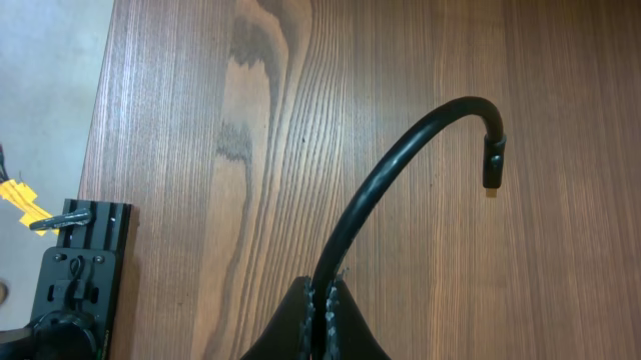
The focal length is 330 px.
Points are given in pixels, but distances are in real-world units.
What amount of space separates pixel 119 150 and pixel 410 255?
0.366 m

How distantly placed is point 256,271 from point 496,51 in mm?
443

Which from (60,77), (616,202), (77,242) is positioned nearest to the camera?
(77,242)

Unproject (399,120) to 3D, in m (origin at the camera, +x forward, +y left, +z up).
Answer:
(0.424, -0.102, 0.079)

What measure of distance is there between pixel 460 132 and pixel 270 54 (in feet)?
0.882

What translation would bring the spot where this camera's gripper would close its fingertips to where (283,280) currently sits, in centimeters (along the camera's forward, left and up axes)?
(27.9, 4.2, -8.1)

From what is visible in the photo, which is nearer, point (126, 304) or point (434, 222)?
point (126, 304)

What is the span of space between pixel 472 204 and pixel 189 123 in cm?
36.8

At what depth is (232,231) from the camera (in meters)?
0.375

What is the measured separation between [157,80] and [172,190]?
0.449 ft

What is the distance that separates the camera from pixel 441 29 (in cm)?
45.4

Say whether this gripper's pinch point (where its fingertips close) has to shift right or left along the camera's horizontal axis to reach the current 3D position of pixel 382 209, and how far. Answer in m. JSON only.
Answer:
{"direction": "right", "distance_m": 0.076}

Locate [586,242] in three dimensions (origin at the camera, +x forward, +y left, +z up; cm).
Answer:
(43.3, -35.7, -8.3)

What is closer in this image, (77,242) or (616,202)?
(77,242)

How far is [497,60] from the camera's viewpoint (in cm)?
45.8

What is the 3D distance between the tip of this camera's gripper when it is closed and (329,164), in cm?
31.2

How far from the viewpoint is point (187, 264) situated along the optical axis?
36.4cm

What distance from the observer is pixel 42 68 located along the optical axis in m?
0.376

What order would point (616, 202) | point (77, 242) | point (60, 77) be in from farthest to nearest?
point (616, 202), point (60, 77), point (77, 242)

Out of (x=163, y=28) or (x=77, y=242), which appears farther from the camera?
(x=163, y=28)

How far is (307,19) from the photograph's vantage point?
42.9 centimetres

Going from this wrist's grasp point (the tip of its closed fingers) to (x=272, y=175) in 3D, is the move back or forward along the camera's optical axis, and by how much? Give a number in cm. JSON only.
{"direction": "forward", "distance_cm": 29.6}

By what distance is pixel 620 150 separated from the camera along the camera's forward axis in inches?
18.21

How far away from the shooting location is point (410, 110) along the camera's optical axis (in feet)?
1.404

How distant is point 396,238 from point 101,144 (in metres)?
0.364

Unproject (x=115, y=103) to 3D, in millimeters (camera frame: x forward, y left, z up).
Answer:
(381, 243, 92)

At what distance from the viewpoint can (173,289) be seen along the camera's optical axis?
35.8cm
